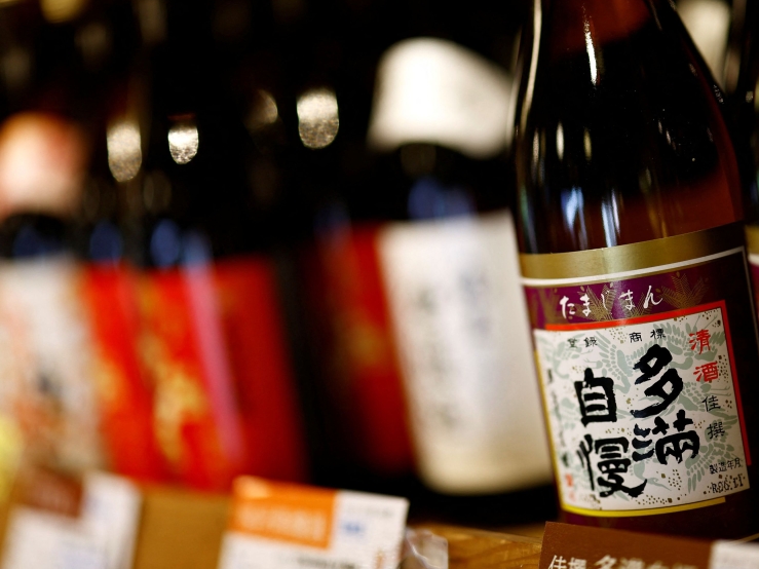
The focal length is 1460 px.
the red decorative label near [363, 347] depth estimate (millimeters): 903
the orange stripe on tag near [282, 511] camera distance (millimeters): 657
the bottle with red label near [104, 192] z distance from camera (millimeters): 1009
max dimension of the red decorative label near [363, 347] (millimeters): 154
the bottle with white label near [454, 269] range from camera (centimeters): 80
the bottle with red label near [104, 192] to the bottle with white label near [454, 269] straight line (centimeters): 33
